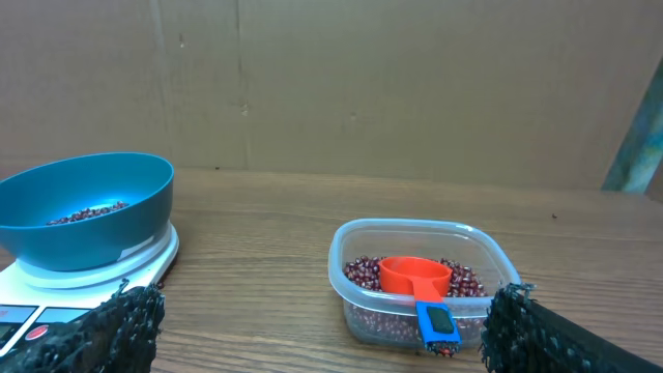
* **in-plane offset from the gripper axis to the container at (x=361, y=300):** Right 2.4 centimeters, down 11.5 centimeters.
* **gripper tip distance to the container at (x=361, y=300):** 17.1 centimeters.
